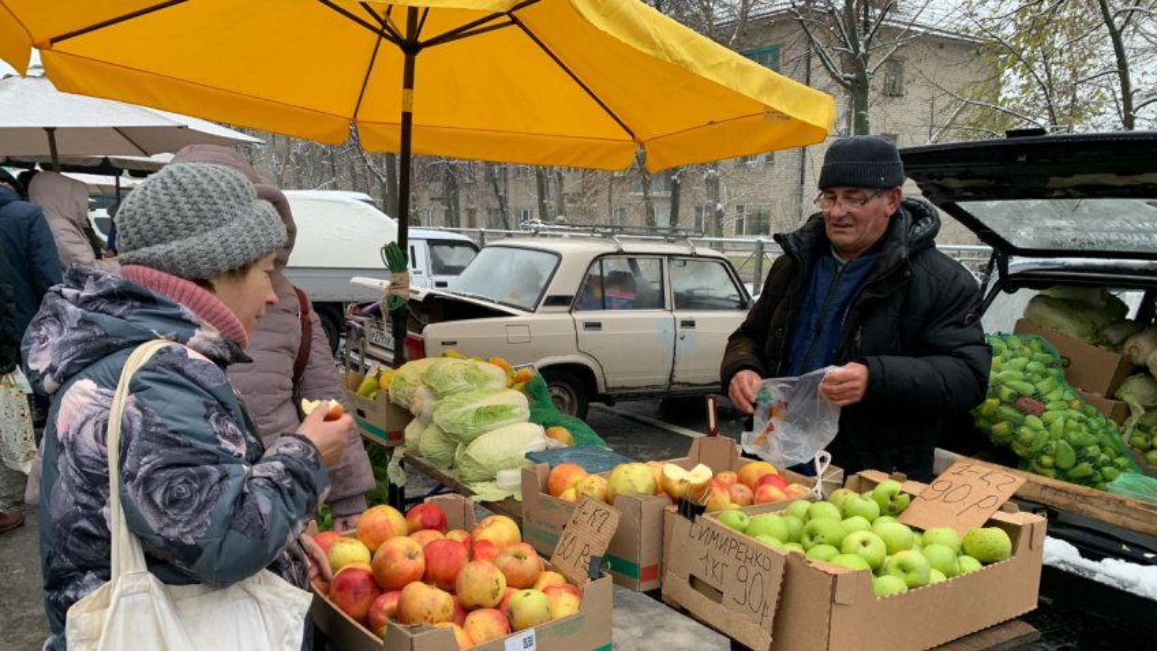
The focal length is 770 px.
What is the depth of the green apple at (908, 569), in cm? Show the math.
Endpoints: (885, 569), (931, 569)
Actual span: about 11.4 cm
Apparent span = 931 - 885 = 46 px
Distance from the camera = focal length * actual span / apparent span = 770 * 11.4 / 46 = 190.8 cm
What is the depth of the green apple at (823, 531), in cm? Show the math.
Endpoints: (800, 534), (847, 532)
Actual span: about 12.5 cm
Apparent span = sqrt((847 - 800)^2 + (534 - 532)^2) = 47 px
Distance from the camera = focal length * actual span / apparent span = 770 * 12.5 / 47 = 204.8 cm
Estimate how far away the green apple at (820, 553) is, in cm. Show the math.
Endpoints: (807, 549), (837, 555)
Actual span: about 7.8 cm
Apparent span = sqrt((837 - 807)^2 + (555 - 549)^2) = 31 px
Distance from the camera = focal length * actual span / apparent span = 770 * 7.8 / 31 = 193.7 cm
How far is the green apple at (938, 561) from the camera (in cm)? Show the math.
Endpoints: (922, 553), (956, 553)
Actual span: about 8.9 cm
Apparent span = 956 - 922 = 34 px
Distance from the camera = focal length * actual span / apparent span = 770 * 8.9 / 34 = 201.6 cm
